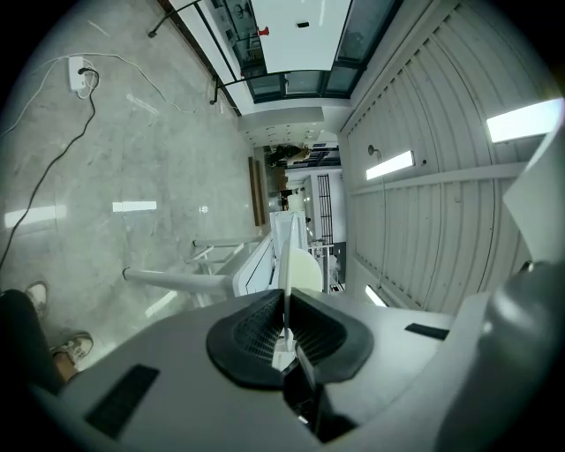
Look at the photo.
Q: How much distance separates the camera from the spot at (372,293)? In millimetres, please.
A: Seen from the camera, the spot at (372,293) lies at a depth of 2284 millimetres.
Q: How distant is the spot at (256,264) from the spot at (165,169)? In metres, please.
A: The 3D distance between the spot at (165,169) and the spot at (256,264) comes to 1.069 metres.
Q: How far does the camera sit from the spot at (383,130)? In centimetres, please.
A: The range from the camera to the spot at (383,130) is 192.5 centimetres.
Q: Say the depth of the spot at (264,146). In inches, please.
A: The spot at (264,146) sits 141.9 inches from the camera.
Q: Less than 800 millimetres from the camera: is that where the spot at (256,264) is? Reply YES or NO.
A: YES
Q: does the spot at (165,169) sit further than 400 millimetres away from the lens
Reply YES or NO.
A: YES
